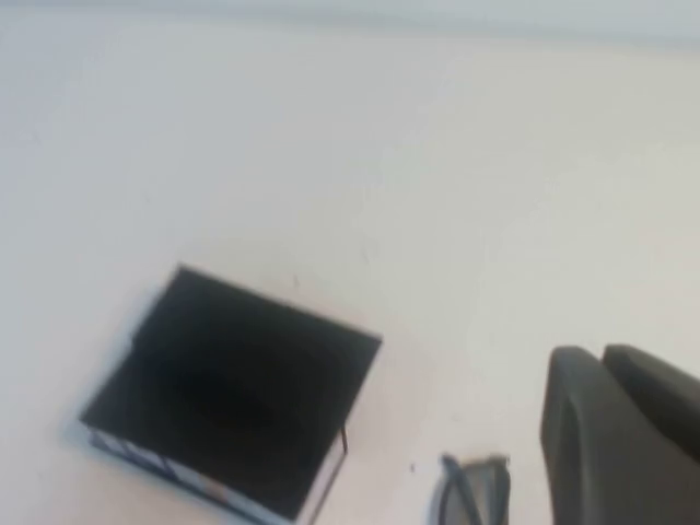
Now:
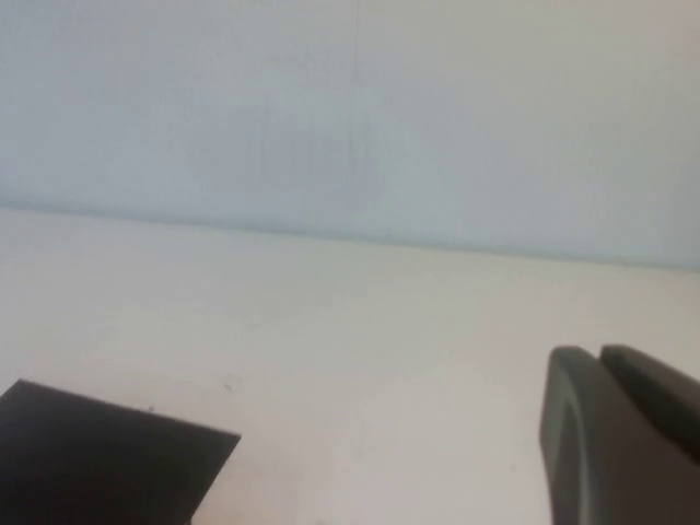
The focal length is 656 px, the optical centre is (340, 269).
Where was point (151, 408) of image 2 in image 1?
[295, 283]
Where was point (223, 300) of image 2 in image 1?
[352, 156]
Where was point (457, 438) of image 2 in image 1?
[592, 325]
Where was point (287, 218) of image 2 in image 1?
[413, 43]
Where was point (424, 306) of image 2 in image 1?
[565, 157]
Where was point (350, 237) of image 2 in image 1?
[484, 62]
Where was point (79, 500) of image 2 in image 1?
[249, 403]
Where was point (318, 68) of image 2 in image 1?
out of view
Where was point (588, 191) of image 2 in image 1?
out of view
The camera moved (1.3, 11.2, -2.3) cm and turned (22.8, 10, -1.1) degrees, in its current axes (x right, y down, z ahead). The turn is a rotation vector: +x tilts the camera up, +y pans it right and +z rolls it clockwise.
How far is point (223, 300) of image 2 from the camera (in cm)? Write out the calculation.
In image 1: (352, 156)
Lens distortion: small
Corrected for the turn = (352, 156) rotated by (-22.8, -10, 1.1) degrees = (234, 421)
Disparity in y = 421 - 300 = 121 px
Pixels from centre = 421 - 269 = 152 px
Depth = (focal length × move down - pixels from centre × move ahead) / disparity = (656 × 11.2 - 152 × (-2.3)) / 121 = (7347.2 - (-349.6)) / 121 = 7696.8 / 121 = 63.6 cm
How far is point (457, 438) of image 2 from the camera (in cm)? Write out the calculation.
In image 1: (592, 325)
Lens distortion: small
Corrected for the turn = (592, 325) rotated by (-22.8, -10, 1.1) degrees = (485, 607)
Disparity in y = 607 - 438 = 169 px
Pixels from centre = 607 - 269 = 338 px
Depth = (focal length × move down - pixels from centre × move ahead) / disparity = (656 × 11.2 - 338 × (-2.3)) / 169 = (7347.2 - (-777.4)) / 169 = 8124.6 / 169 = 48.1 cm
